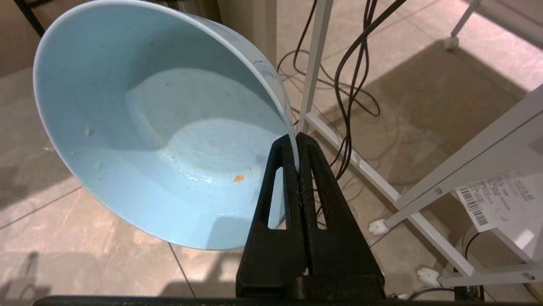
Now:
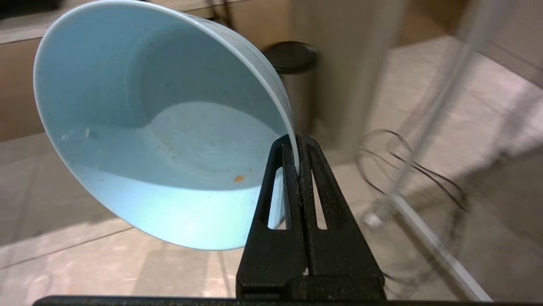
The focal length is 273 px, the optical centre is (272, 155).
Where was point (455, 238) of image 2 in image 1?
[369, 142]
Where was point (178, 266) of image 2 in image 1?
[111, 225]
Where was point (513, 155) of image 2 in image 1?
[417, 57]
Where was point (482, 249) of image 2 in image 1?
[391, 147]
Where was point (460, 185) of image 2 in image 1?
[372, 93]
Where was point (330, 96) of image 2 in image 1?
[237, 21]
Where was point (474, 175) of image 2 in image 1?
[384, 82]
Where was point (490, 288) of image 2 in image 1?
[397, 177]
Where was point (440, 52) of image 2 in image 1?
out of view
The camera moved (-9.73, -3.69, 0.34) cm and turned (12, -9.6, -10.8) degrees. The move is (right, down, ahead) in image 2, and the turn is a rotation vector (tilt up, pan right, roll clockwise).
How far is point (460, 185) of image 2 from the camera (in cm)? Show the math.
Same point in image 1: (372, 93)
Lens distortion: small
Without the rotation = (372, 93) rotated by (-12, 9.6, 10.8) degrees = (430, 174)
Shift in x = 430 - 460 = -30 px
Pixels from centre = 430 - 272 = 158 px
Depth = (focal length · move right - pixels from centre · move ahead) / shift = (273 · (-9.73) - 158 · 0.34) / (-30) = (-2656.29 - 53.72) / (-30) = -2710.01 / (-30) = 90.3 cm
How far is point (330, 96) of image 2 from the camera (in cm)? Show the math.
Same point in image 1: (237, 21)
Lens distortion: small
Without the rotation = (237, 21) rotated by (-12, 9.6, 10.8) degrees = (302, 86)
Shift in x = 302 - 330 = -28 px
Pixels from centre = 302 - 272 = 30 px
Depth = (focal length · move right - pixels from centre · move ahead) / shift = (273 · (-9.73) - 30 · 0.34) / (-28) = (-2656.29 - 10.2) / (-28) = -2666.49 / (-28) = 95.2 cm
